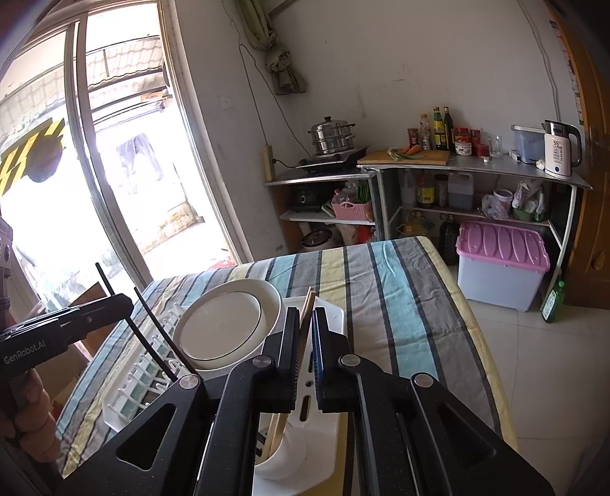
Seen from the camera, of the black chopsticks at (159, 326) and the pink-lidded bin at (503, 263) the further one is the pink-lidded bin.
Judging by eye, the point at (429, 191) is 46.4 in from the camera.
From where the picture was taken, the point at (447, 333) is about 9.7 in away.
The range from the camera to the point at (352, 152) is 46.2 in.
Of the point at (422, 111) and the point at (400, 385), the one with the larger depth is the point at (422, 111).
